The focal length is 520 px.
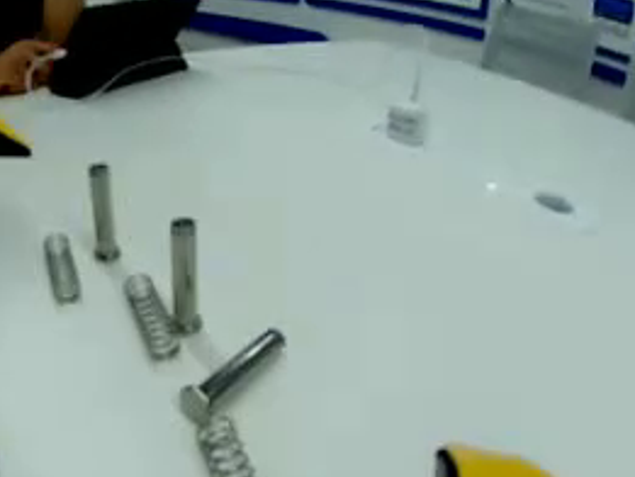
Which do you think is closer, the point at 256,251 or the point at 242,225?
the point at 256,251

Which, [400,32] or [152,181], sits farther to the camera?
[400,32]

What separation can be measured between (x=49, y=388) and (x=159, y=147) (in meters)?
0.297

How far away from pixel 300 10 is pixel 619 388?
3.042m

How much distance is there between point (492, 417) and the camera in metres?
0.212

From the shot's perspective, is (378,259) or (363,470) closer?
(363,470)

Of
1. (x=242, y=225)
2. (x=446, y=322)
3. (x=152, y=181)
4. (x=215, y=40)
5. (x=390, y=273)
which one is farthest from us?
(x=215, y=40)

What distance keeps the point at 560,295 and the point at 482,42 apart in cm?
213.9

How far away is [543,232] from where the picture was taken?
14.81 inches

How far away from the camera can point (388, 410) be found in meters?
0.212

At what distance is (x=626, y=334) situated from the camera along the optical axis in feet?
0.892

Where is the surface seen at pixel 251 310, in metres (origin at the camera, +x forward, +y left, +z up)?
(0.261, 0.033, -0.037)

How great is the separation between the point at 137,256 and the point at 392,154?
283 mm

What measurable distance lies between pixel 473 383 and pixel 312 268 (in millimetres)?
117

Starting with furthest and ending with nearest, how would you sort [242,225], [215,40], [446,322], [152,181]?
[215,40] > [152,181] > [242,225] > [446,322]

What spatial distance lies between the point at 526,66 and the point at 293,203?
5.678 feet

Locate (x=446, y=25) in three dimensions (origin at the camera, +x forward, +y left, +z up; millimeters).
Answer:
(2245, -647, 989)

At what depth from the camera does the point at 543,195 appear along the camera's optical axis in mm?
444

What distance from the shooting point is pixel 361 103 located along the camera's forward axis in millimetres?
641

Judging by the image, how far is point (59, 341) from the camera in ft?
0.712

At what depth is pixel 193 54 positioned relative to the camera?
2.839ft

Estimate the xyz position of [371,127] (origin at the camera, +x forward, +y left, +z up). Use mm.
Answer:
(551, -61, 119)

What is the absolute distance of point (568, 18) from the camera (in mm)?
1797
